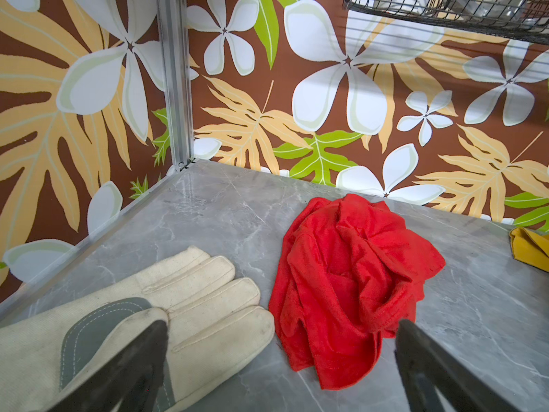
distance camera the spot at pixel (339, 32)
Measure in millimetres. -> 392 millimetres
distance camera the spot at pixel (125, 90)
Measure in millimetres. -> 367 millimetres
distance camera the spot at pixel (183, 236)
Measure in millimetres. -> 320 millimetres
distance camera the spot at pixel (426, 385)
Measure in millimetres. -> 79 millimetres
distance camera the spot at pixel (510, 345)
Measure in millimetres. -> 246 millimetres
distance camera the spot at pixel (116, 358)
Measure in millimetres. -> 73 millimetres
